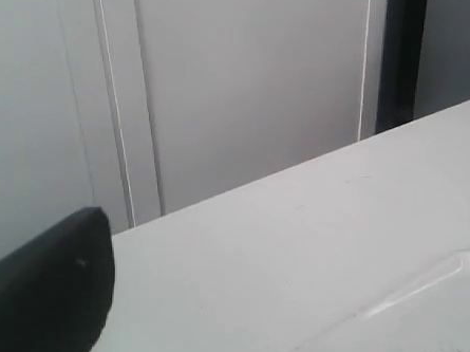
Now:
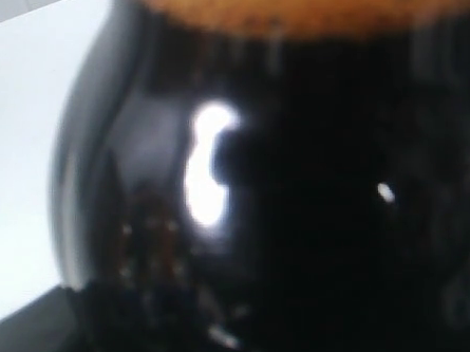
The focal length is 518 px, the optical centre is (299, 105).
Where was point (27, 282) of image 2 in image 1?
out of view
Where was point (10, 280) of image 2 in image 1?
out of view
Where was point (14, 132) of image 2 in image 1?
out of view
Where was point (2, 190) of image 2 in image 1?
out of view
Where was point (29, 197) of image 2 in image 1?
out of view
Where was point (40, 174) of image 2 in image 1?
out of view
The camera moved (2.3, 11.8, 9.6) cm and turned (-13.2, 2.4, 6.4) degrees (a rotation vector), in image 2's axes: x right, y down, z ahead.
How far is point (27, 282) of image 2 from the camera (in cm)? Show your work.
In image 1: out of view, so can't triangulate
Estimated depth ≈ 24.5 cm
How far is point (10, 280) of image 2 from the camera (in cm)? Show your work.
In image 1: out of view, so can't triangulate
Estimated depth ≈ 24.6 cm
